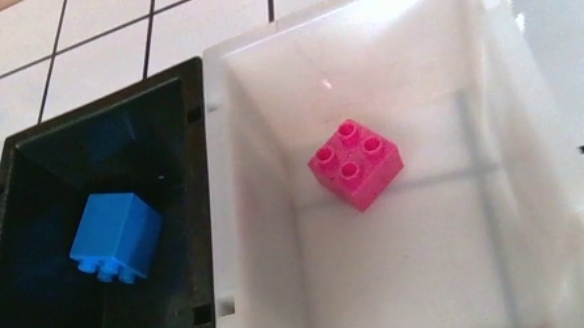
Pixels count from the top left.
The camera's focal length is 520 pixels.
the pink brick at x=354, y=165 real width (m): 0.04
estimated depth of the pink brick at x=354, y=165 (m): 0.24
